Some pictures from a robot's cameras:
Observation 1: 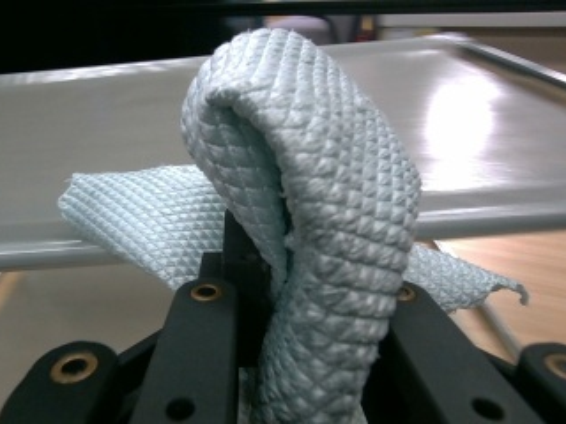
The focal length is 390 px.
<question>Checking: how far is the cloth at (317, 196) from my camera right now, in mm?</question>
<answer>Its depth is about 63 millimetres.</answer>
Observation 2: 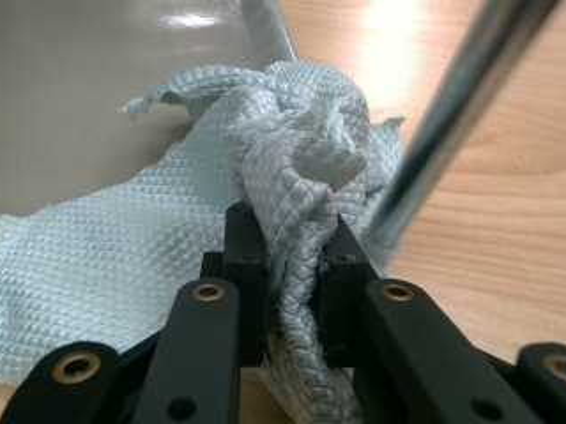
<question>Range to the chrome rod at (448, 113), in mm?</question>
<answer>About 74 millimetres from the camera.</answer>
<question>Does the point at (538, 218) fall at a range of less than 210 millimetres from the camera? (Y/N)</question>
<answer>Y</answer>
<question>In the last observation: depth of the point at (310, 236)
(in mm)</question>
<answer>Somewhere near 84 millimetres.</answer>
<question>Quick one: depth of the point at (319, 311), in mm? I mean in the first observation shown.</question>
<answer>Its depth is about 67 millimetres.</answer>
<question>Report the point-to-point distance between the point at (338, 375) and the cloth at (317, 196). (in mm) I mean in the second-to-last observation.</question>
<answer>Somewhere around 31 millimetres.</answer>
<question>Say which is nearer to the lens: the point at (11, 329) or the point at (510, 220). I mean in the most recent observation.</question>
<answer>The nearer one is the point at (11, 329).</answer>
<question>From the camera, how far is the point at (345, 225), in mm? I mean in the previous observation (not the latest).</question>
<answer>I'd estimate 64 millimetres.</answer>
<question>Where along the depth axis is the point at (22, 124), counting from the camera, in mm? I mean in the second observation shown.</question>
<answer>It's 156 millimetres away.</answer>
